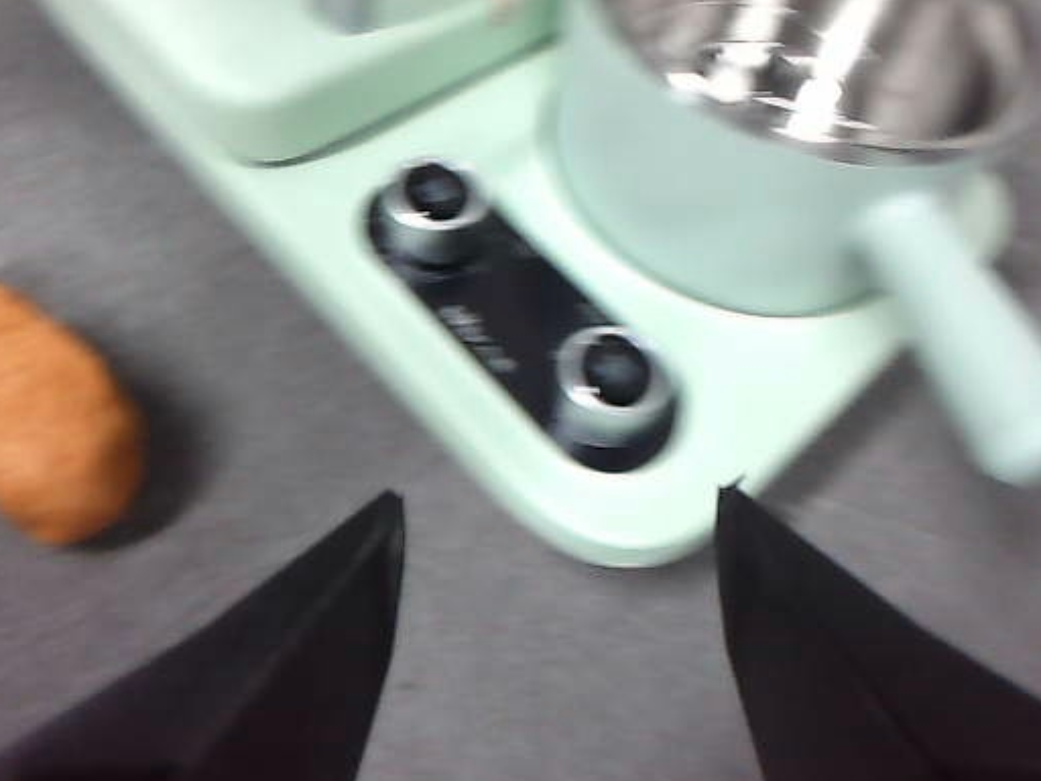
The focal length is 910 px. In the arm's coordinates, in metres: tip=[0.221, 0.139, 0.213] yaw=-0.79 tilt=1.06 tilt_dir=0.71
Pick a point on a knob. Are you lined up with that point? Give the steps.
Knob: pixel (430, 210)
Going straight down, the gripper lands: below the picture
Error right in the picture: about -0.029 m
Error up in the picture: about 0.158 m
Picture right, in the arm's axes = (cos(yaw), sin(yaw)) = (cos(-0.79), sin(-0.79)) = (0.704, -0.710)
Picture up, in the arm's axes = (-sin(yaw), cos(yaw)) = (0.710, 0.704)
Move = error right * picture right + error up * picture up = -0.029 * (0.704, -0.710) + 0.158 * (0.710, 0.704) = (0.092, 0.132) m
New position = tip + move = (0.221, 0.139) + (0.092, 0.132) = (0.313, 0.271) m
Distance to move = sqrt(0.092^2 + 0.132^2) = 0.161 m
Lined up (within 0.02 m)? 0.161 >= 0.02, so no
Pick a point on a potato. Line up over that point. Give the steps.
Potato: pixel (9, 395)
Going straight down, the gripper lands: below the picture
Error right in the picture: about -0.146 m
Error up in the picture: about 0.095 m
Picture right, in the arm's axes = (cos(yaw), sin(yaw)) = (cos(-0.79), sin(-0.79)) = (0.704, -0.710)
Picture up, in the arm's axes = (-sin(yaw), cos(yaw)) = (0.710, 0.704)
Move = error right * picture right + error up * picture up = -0.146 * (0.704, -0.710) + 0.095 * (0.710, 0.704) = (-0.035, 0.171) m
New position = tip + move = (0.221, 0.139) + (-0.035, 0.171) = (0.186, 0.310) m
Distance to move = sqrt((-0.035)^2 + 0.171^2) = 0.175 m
Lined up already (within 0.02 m)? 0.175 >= 0.02, so no
